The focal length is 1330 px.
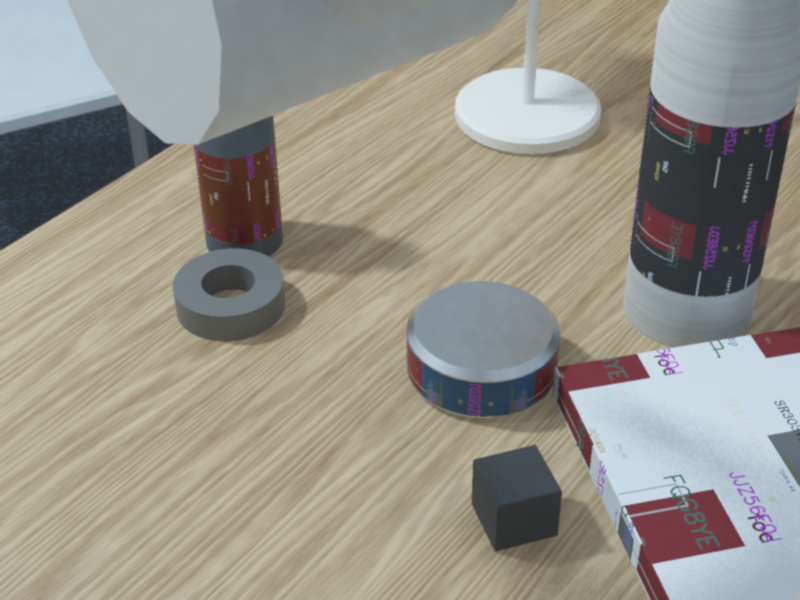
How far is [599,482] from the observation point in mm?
676

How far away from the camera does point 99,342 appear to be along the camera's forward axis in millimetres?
777

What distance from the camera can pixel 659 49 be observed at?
681mm

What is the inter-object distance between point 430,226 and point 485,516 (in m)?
0.262

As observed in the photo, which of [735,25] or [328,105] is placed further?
[328,105]

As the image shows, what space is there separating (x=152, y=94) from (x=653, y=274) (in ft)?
1.447

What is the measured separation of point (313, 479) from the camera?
69.0cm

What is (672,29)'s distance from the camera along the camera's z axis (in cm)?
66.7

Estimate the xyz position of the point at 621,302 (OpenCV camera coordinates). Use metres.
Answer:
(0.134, 0.002, 0.802)

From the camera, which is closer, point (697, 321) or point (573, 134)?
point (697, 321)

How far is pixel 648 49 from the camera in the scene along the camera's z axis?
1.048 m

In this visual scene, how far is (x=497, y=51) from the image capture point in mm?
1048

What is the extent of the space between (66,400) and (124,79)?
0.397 meters

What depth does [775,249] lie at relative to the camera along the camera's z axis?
0.842 metres

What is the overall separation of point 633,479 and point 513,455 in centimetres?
6.1

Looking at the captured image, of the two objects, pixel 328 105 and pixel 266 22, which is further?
pixel 328 105

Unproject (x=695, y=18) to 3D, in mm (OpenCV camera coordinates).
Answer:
(146, -139, 655)
